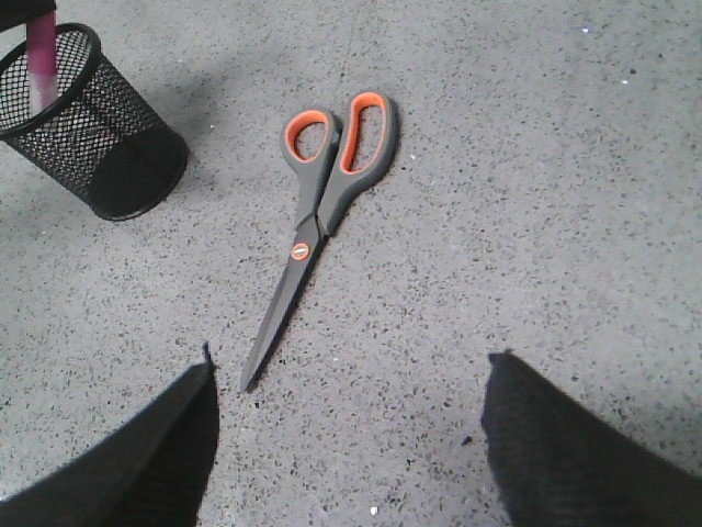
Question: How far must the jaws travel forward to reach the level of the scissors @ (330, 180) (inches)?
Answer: 8

